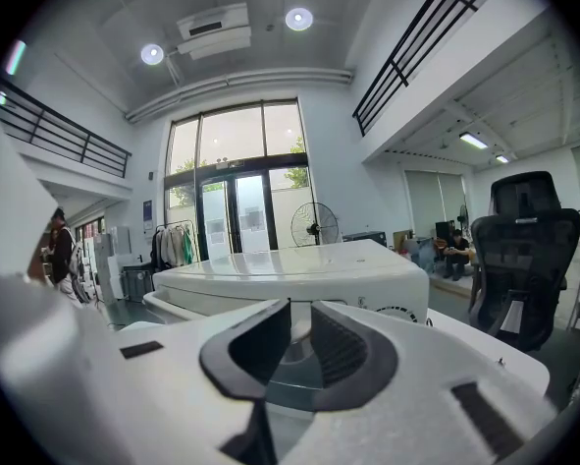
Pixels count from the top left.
How far into the scene is the spot at pixel (230, 151), counting from the camera? approx. 3.05 meters
Along the viewing direction, how far away is the spot at pixel (162, 235)? approx. 2.44 meters
Guess how far the spot at pixel (312, 176) is from the lens. approx. 2.85 meters
As seen in the photo, which lies farther from the camera: the spot at pixel (176, 237) or the spot at pixel (181, 219)? the spot at pixel (181, 219)
From where this photo was taken, how far away is the spot at pixel (324, 137)? approx. 2.82 meters
Checking: how far is the spot at pixel (319, 100) from my camera right now? approx. 2.80 meters
